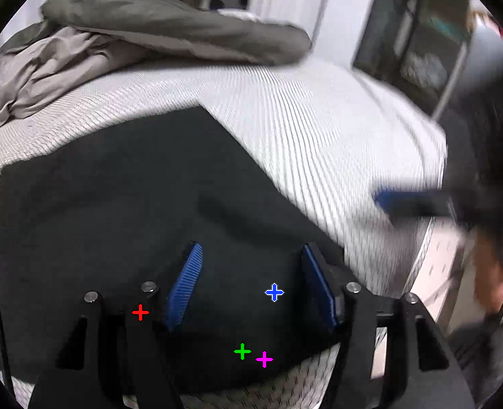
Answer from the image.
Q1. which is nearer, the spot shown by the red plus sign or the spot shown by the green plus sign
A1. the spot shown by the red plus sign

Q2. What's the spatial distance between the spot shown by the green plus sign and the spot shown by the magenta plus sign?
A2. 15 mm

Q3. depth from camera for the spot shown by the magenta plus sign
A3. 104 mm

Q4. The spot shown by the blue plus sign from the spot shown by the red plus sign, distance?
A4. 94 mm

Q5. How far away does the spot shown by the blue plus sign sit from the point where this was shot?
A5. 135 mm

